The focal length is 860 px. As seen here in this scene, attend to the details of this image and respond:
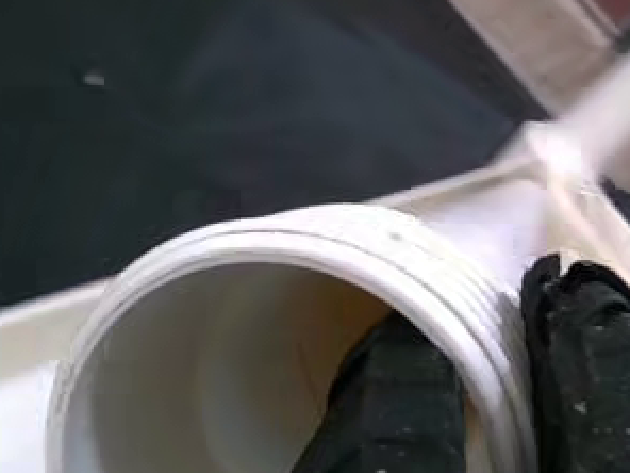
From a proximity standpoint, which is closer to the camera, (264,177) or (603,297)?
(603,297)

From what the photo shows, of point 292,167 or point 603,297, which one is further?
point 292,167

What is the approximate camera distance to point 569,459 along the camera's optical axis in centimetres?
6.6

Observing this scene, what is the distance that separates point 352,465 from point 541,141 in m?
0.380

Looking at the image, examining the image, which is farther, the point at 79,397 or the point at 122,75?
the point at 122,75

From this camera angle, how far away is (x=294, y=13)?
42.4 centimetres

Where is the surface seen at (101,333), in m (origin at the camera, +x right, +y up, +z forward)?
(-0.021, -0.009, 0.087)

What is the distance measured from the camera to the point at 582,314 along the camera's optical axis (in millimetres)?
81

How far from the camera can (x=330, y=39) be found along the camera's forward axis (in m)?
0.429

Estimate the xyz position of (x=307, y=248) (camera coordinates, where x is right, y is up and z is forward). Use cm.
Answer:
(0.0, -0.1, 8.1)

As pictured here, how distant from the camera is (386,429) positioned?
0.069m

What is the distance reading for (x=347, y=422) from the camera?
0.071 metres

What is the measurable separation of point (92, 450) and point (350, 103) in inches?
12.43

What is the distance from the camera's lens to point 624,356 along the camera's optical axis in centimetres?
7.3

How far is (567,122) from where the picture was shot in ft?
1.446

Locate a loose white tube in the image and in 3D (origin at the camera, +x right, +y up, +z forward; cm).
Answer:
(188,416), at (-1.6, -2.4, 11.7)

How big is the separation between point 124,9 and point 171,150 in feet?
0.244

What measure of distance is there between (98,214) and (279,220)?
200 mm
